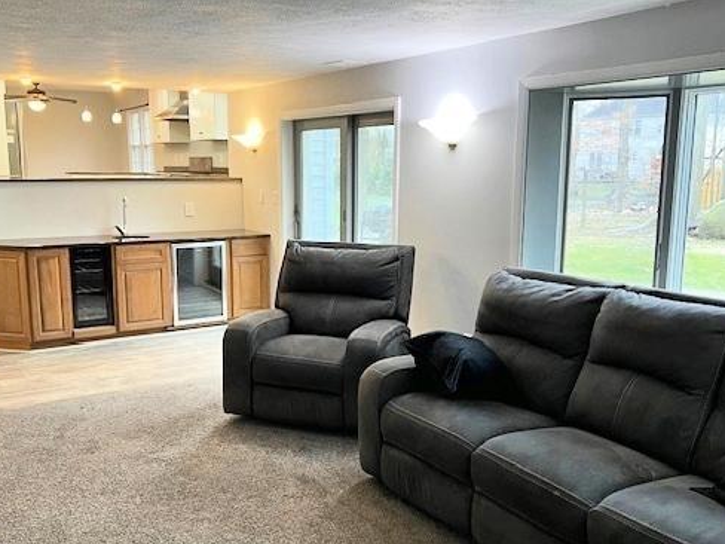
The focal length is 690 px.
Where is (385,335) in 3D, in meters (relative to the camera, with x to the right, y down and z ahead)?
(0.12, 0.34, 3.76)

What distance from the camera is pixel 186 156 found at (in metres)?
9.03

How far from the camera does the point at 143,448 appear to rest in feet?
11.9

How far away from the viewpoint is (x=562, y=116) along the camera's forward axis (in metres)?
4.28

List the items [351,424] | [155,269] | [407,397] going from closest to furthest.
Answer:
[407,397] → [351,424] → [155,269]

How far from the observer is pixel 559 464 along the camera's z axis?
7.91 ft

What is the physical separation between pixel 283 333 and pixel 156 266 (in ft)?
7.71

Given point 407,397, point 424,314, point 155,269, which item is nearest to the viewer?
point 407,397

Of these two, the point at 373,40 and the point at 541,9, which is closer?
the point at 541,9

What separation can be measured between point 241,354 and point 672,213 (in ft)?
8.21

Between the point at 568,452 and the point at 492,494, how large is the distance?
31 cm

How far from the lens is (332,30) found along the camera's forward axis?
12.7ft

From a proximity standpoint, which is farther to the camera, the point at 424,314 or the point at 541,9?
the point at 424,314

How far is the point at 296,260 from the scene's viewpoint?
4490mm

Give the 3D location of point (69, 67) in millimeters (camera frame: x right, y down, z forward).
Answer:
(-2238, -1557, 5251)

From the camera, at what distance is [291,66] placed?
17.6 feet

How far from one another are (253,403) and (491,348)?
1.43 metres

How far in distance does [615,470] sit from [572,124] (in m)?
2.53

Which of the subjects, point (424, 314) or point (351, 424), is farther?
point (424, 314)

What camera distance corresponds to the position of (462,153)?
4.54 m

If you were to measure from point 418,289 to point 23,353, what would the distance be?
323cm

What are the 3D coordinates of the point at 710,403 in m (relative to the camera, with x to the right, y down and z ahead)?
(1.24, 0.47, 2.50)

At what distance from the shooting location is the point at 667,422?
257cm
